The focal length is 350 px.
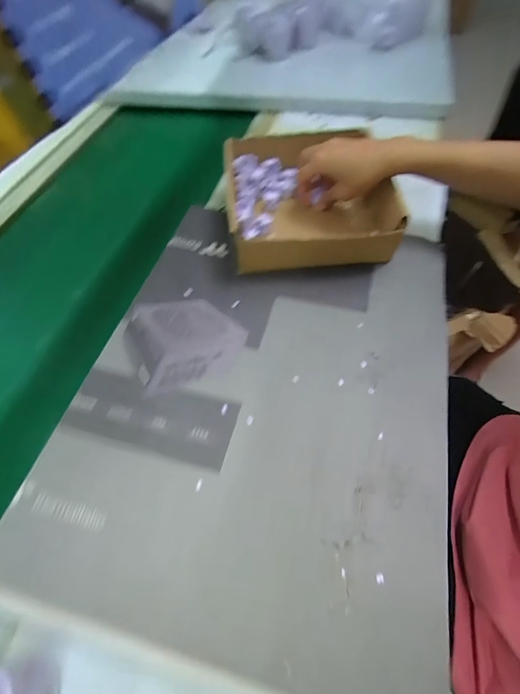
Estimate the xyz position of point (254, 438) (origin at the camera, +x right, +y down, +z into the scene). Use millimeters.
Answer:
(-5, 90, 343)

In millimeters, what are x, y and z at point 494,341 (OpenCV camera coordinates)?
(538, -12, 782)

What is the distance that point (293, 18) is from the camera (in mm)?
680

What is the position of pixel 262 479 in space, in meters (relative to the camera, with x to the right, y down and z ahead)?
(0.003, 0.124, 0.328)

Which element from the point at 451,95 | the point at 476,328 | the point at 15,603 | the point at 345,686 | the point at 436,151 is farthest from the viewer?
the point at 451,95

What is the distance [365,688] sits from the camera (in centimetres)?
23.8

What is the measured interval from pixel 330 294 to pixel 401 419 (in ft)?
0.542

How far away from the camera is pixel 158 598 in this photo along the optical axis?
0.275 m

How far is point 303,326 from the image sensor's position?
40.1 cm

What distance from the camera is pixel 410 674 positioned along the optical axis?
23.9cm

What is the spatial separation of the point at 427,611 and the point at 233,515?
0.537ft

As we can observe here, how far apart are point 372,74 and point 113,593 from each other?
3.592 feet

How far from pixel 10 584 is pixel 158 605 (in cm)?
11.9

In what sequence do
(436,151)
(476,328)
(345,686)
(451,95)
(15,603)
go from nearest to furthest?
(345,686)
(15,603)
(436,151)
(476,328)
(451,95)

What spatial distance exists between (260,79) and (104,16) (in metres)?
0.678

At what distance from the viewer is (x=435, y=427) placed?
32.6 centimetres

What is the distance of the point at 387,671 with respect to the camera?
242 mm

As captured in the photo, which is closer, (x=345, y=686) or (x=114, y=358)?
(x=345, y=686)

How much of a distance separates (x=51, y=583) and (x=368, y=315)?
0.387 m

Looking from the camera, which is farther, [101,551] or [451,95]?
[451,95]

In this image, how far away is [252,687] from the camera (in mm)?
245

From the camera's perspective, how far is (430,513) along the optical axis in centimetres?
29.5
